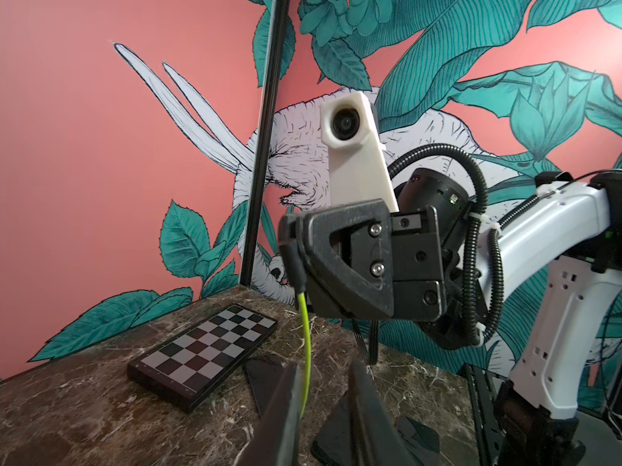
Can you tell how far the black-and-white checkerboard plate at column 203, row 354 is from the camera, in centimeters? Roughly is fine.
About 52 cm
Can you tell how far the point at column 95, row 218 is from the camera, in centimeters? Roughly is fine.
About 53 cm
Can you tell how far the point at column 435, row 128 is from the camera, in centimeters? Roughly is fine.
About 64 cm
